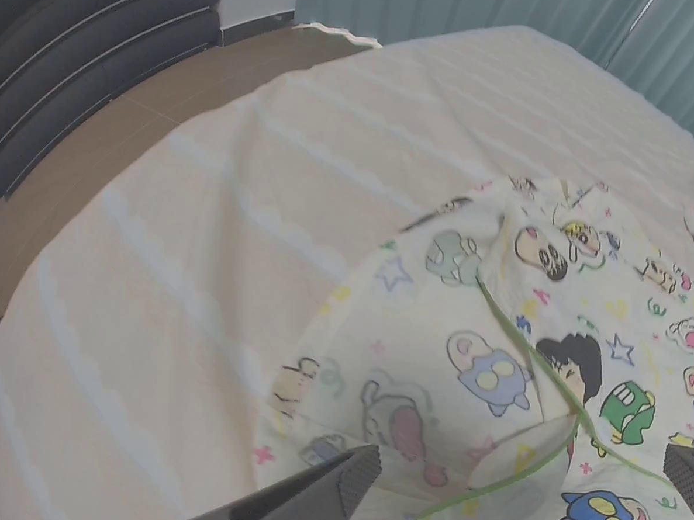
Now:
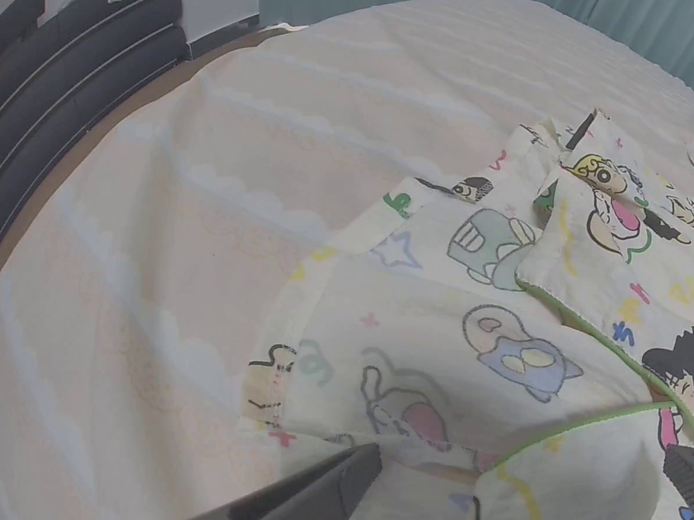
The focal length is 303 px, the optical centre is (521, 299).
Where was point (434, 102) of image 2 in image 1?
[469, 168]
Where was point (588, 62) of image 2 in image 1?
[605, 118]
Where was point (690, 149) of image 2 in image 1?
[687, 215]
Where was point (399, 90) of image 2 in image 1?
[439, 151]
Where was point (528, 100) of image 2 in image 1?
[548, 166]
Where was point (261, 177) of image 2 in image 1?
[324, 230]
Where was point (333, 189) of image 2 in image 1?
[388, 251]
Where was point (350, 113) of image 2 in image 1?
[398, 173]
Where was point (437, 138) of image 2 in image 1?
[472, 208]
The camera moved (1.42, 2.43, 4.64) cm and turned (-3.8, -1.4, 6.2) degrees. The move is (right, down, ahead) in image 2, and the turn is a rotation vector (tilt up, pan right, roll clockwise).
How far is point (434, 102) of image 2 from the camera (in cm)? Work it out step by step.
Match in image 1: (469, 168)
Lens distortion: too large to triangulate
Depth ≈ 21.2 cm
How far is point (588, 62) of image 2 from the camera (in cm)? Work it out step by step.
Match in image 1: (605, 118)
Lens distortion: too large to triangulate
Depth ≈ 46.2 cm
